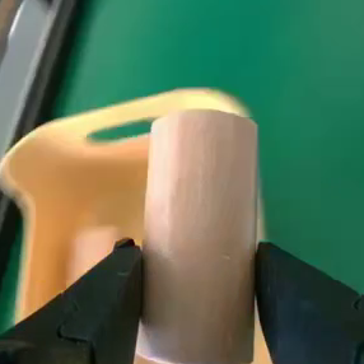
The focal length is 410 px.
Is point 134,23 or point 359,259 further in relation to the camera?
point 134,23

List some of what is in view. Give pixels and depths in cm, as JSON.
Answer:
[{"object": "tan block", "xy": [196, 234], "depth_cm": 9.8}, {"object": "tub", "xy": [56, 209], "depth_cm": 28.3}]

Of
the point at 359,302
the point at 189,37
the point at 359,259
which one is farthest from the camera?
the point at 189,37

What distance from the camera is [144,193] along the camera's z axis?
29.8 centimetres

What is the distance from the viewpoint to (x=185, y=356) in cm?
9.3

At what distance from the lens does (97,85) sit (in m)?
0.394

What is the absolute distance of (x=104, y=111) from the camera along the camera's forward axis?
25.6 centimetres

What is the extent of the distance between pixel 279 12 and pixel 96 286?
0.344m

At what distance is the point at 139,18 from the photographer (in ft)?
1.362

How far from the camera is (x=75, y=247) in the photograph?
0.287 metres

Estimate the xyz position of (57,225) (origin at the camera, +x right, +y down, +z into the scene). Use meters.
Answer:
(-0.087, 0.031, 0.284)

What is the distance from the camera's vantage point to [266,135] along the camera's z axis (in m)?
0.316

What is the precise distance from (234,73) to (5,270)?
0.241 metres

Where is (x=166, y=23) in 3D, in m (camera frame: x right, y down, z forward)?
(-0.016, -0.153, 0.401)

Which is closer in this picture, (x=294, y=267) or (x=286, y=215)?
(x=294, y=267)

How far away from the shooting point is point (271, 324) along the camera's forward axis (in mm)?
92

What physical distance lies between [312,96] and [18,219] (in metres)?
0.246

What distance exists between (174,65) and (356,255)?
221 mm
